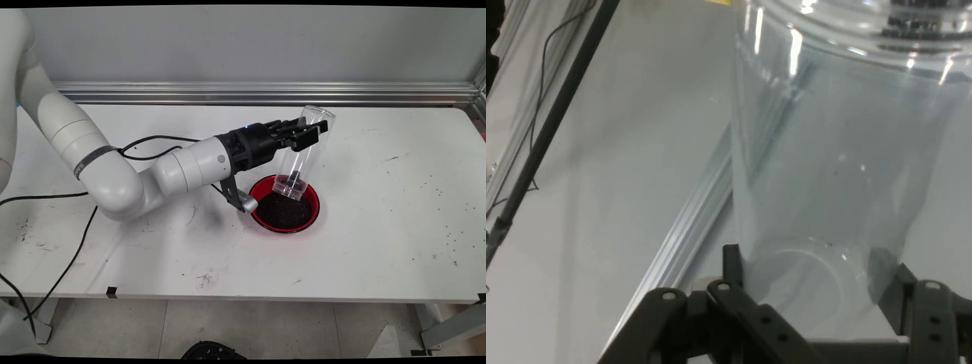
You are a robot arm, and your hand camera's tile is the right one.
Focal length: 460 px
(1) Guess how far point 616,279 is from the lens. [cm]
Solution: 118.6 cm, roughly.
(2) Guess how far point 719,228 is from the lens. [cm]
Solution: 104.3 cm, roughly.
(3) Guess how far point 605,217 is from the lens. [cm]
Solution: 125.0 cm, roughly.
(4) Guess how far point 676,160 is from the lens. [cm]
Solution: 116.8 cm, roughly.
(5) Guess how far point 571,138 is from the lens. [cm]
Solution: 139.0 cm, roughly.
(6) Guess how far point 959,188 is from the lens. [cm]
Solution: 68.0 cm, roughly.
